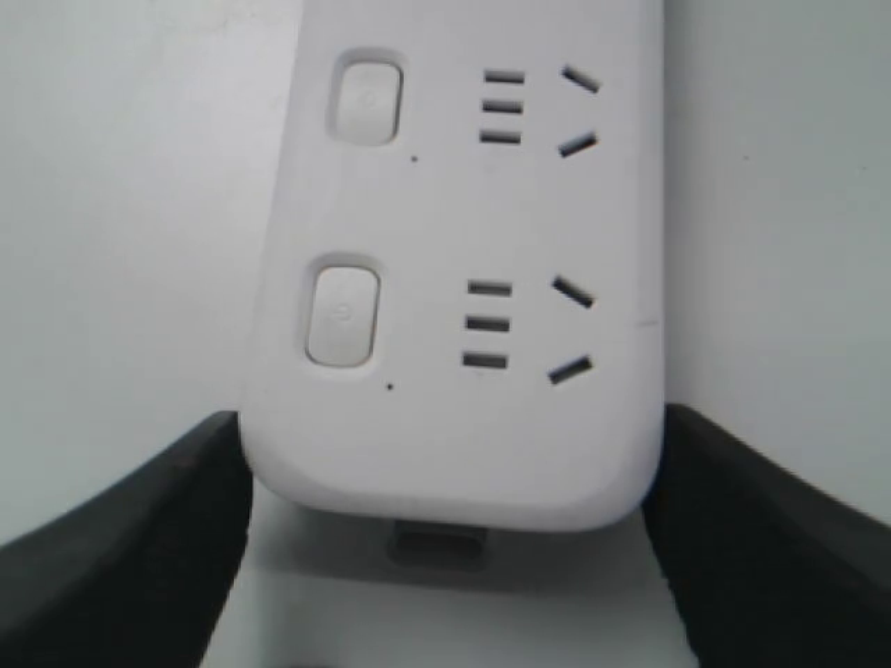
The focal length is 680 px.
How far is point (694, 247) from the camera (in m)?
0.15
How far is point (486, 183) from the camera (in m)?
0.11
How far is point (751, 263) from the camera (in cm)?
15.0
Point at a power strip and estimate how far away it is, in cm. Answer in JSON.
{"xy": [455, 354], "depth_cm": 10.5}
